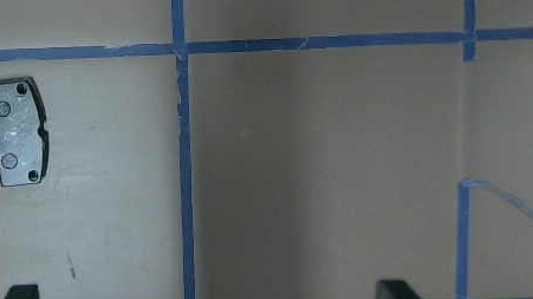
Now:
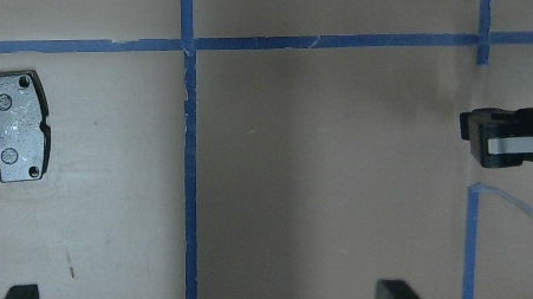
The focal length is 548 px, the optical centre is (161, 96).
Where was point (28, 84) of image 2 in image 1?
[26, 91]
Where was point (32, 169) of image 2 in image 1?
[31, 173]
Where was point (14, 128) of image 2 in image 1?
[13, 133]
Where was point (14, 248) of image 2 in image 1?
[16, 251]
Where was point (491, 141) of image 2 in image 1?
moved
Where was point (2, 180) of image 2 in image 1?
[3, 184]
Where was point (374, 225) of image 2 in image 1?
[367, 221]
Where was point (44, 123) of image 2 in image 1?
[42, 128]
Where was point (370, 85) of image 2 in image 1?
[359, 84]
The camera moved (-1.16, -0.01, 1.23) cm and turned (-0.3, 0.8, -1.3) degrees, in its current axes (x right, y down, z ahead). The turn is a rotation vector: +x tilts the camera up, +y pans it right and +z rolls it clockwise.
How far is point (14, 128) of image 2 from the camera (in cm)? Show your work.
Match in image 1: (13, 133)
Lens distortion: small
Corrected for the turn = (13, 133) rotated by (0.3, -0.8, 1.3) degrees = (4, 127)
Disparity in x = 4 - 14 = -10 px
Pixels from centre = 4 - 161 = -157 px
Depth = (focal length * move right - pixels from centre * move ahead) / disparity = (548 * (-1.16) - (-157) * 1.23) / (-10) = (-635.68 - (-193.11)) / (-10) = -442.57 / (-10) = 44.3 cm
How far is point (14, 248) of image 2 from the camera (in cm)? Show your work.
Match in image 1: (16, 251)
Lens distortion: small
Corrected for the turn = (16, 251) rotated by (0.3, -0.8, 1.3) degrees = (5, 245)
Disparity in x = 5 - 14 = -9 px, too small to triangulate
Depth by eye: about 47.0 cm
